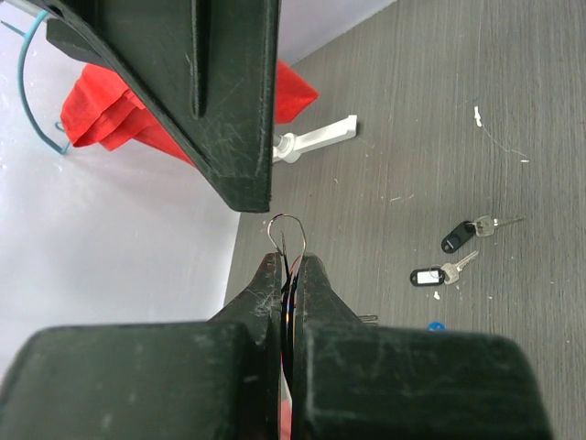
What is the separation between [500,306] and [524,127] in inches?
8.11

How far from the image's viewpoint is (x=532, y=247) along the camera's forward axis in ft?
1.221

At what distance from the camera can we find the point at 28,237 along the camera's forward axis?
24.36 inches

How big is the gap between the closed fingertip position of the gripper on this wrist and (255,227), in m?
0.648

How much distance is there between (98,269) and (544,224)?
2.343 ft

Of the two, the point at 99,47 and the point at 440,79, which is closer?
the point at 99,47

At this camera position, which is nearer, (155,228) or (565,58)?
(565,58)

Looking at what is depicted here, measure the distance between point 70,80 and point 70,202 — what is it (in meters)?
0.232

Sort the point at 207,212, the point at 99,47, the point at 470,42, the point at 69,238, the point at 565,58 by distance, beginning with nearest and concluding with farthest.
the point at 99,47 → the point at 565,58 → the point at 470,42 → the point at 69,238 → the point at 207,212

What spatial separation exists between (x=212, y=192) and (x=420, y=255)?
1.734 ft

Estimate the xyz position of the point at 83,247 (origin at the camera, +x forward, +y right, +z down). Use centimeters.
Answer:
(67.1, -39.4, 4.8)

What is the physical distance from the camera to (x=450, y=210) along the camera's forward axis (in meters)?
0.453

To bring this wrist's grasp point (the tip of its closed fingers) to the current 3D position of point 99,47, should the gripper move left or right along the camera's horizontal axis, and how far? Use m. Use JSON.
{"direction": "left", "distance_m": 0.054}

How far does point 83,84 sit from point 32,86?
7.33 inches

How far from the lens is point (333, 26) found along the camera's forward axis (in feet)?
2.494

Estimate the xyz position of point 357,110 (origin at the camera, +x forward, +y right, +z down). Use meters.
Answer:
(0.636, 0.115, -0.197)

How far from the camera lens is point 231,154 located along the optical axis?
0.371 feet

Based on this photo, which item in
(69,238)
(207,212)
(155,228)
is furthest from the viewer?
(207,212)

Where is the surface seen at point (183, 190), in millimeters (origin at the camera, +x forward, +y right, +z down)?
(800, -244, -70)

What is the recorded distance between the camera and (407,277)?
0.476m

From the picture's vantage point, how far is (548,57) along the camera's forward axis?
0.409 metres

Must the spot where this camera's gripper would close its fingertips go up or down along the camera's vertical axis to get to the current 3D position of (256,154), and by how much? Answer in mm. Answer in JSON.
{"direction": "up", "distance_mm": 38}

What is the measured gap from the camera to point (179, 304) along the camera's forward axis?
77.8cm

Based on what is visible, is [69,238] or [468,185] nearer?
[468,185]

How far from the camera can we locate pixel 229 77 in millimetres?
109

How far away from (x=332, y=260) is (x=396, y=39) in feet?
1.282

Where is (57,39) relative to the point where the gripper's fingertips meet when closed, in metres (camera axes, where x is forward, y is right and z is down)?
(0.001, -0.098, -0.094)
